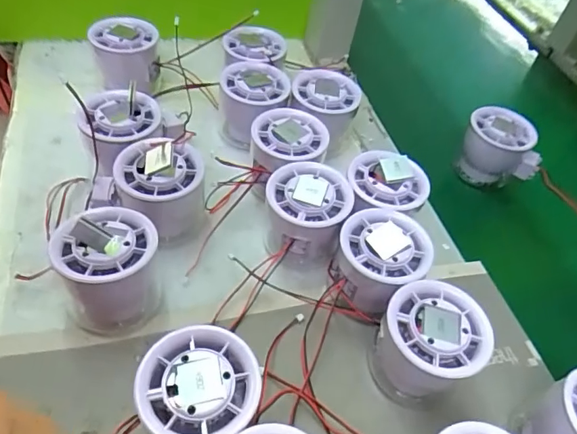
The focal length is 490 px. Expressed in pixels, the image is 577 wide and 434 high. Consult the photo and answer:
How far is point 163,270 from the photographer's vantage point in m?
0.329

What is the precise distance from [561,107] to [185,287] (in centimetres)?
57.5

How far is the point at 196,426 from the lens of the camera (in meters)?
0.227

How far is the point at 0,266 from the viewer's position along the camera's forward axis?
0.324 m

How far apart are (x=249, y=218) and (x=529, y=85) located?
1.734ft

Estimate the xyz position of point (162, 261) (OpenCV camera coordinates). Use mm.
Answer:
(-86, 31, 334)

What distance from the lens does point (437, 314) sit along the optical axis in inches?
10.68

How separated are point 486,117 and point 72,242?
351 millimetres

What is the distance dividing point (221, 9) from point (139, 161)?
16.9 centimetres

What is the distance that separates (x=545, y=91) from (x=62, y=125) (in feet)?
1.973

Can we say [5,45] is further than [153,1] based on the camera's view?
Yes

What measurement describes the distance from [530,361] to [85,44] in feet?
1.556

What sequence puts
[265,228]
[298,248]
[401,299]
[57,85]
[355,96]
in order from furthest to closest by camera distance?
[57,85] > [355,96] > [265,228] > [298,248] > [401,299]

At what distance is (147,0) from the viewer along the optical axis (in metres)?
0.415

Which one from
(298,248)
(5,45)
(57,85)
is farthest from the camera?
(5,45)

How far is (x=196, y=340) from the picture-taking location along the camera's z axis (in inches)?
9.68

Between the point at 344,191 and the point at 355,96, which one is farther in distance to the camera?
the point at 355,96

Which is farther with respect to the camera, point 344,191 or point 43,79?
point 43,79

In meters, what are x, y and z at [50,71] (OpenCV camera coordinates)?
(-0.229, -0.140, 0.467)

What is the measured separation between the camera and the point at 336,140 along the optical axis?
0.433 m

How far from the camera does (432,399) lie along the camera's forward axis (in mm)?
288

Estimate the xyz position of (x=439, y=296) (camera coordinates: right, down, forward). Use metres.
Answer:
(0.087, 0.046, 0.280)

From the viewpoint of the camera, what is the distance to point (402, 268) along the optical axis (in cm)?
29.2
